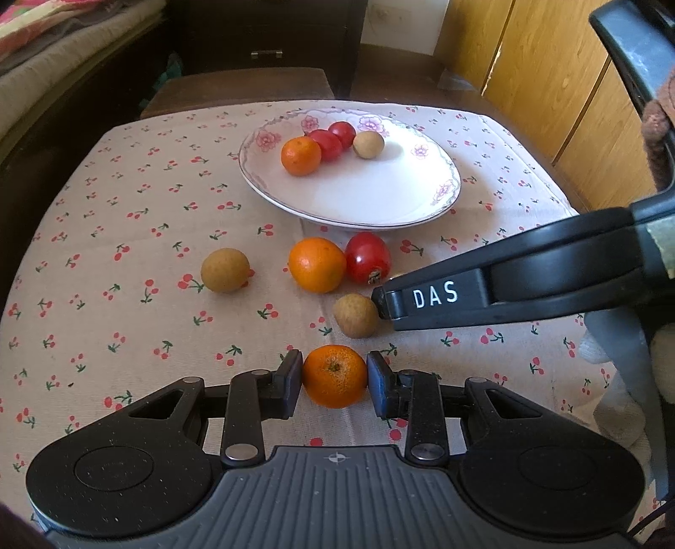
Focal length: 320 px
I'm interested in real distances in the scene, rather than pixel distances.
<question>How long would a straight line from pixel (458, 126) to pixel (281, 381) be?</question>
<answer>About 41.4 cm.</answer>
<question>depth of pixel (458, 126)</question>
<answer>About 37.5 cm.</answer>
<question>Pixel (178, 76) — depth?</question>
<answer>About 66.6 cm.</answer>
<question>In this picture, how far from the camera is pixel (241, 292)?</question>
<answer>About 19.6 cm.</answer>
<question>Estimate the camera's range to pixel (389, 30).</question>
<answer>About 100.6 cm.</answer>
